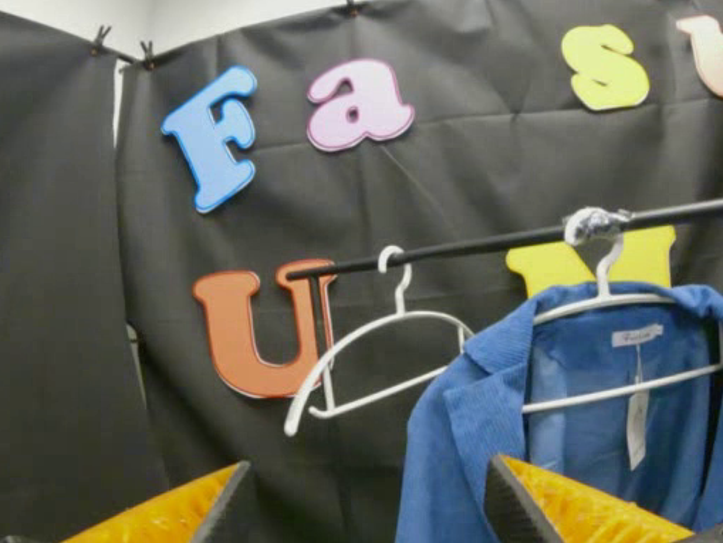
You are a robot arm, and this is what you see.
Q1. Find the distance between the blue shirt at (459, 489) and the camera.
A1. About 340 millimetres

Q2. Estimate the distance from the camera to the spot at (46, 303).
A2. About 713 millimetres

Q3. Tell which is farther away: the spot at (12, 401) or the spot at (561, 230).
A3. The spot at (12, 401)

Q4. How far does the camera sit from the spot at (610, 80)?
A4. About 759 millimetres

